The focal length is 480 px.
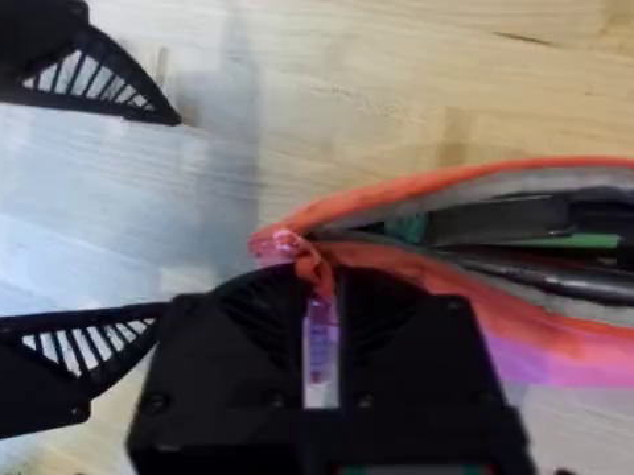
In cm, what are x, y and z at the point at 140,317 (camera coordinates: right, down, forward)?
(-8.5, 3.8, 23.3)

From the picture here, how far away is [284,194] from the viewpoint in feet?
0.95

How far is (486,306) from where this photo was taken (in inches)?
8.48

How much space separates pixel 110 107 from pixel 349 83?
0.436 ft

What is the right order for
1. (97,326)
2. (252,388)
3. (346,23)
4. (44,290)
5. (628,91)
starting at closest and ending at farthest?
(252,388)
(97,326)
(628,91)
(346,23)
(44,290)

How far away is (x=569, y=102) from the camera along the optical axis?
256mm

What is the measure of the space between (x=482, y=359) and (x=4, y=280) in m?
0.34

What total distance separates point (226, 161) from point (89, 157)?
0.325ft

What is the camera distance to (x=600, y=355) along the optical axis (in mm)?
199

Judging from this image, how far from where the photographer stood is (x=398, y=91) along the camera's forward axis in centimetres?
27.6

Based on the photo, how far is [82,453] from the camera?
0.32 meters

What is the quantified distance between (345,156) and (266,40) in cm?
8.9

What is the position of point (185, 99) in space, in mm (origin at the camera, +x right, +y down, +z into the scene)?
(-84, -88, 307)

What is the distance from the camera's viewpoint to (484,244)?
229 millimetres

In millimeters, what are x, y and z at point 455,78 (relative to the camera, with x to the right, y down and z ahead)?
(77, -89, 269)

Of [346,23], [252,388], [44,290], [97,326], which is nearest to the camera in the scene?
[252,388]

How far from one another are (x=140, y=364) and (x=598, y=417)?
26.5 centimetres

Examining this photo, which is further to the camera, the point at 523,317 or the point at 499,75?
the point at 499,75

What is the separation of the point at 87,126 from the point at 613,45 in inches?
12.53

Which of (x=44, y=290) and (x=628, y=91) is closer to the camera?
(x=628, y=91)

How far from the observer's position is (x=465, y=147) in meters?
0.27

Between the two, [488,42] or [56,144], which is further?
[56,144]

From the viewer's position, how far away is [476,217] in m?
0.23
